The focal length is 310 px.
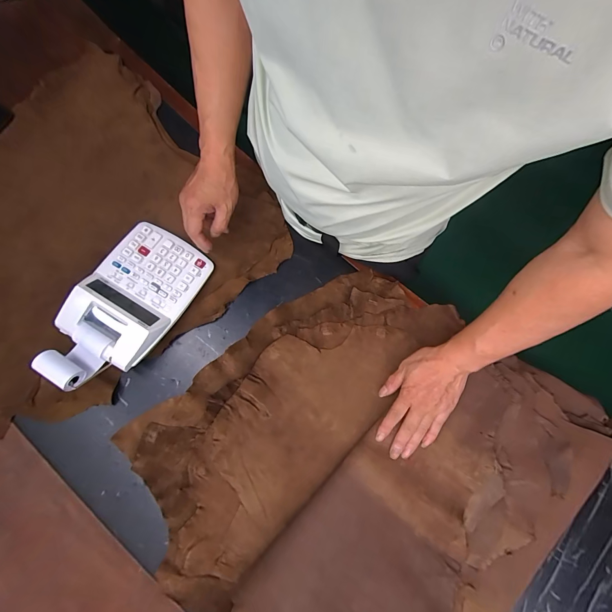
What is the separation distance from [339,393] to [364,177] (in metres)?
0.353

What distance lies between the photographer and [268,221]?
581mm

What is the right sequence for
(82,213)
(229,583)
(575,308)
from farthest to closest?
(82,213)
(229,583)
(575,308)

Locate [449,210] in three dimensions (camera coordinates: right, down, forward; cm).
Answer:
(15.8, -10.5, 34.5)

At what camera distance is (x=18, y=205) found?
60.4 cm

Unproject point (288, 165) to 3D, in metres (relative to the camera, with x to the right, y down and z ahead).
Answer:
(-0.018, -0.151, 0.336)

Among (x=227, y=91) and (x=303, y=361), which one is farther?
(x=303, y=361)

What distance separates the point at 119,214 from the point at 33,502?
1.579 feet

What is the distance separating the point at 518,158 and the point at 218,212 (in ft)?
1.232

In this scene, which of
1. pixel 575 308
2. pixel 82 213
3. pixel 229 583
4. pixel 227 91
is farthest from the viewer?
pixel 82 213

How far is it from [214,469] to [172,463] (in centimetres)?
6.8

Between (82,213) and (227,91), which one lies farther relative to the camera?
(82,213)

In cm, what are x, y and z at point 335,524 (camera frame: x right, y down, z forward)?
(4.2, 30.7, 44.0)

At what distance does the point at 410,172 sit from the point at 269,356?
0.367m

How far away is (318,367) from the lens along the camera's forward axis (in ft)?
1.720

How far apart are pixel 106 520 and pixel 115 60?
867mm

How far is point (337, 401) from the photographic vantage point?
517 mm

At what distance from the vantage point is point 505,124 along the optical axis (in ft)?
0.596

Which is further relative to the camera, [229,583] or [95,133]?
[95,133]

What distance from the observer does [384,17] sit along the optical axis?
176 millimetres

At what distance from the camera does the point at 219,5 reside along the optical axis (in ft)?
1.133

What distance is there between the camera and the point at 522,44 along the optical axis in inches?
5.90

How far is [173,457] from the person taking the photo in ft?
1.622
